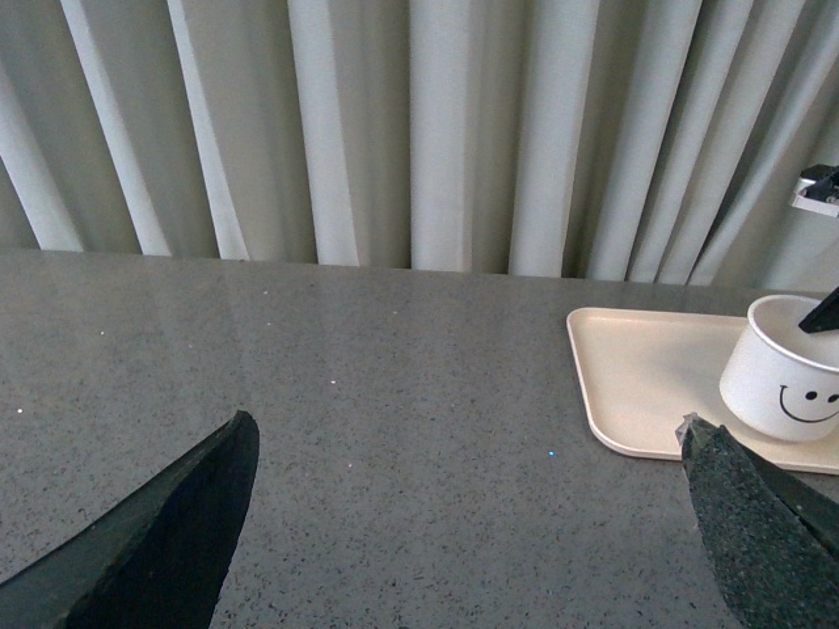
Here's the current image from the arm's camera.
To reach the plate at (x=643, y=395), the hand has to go right.
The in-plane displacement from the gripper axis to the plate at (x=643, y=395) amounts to 7.9 inches to the right and 9.1 inches down.
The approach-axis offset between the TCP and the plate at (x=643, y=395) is 12.1 inches.
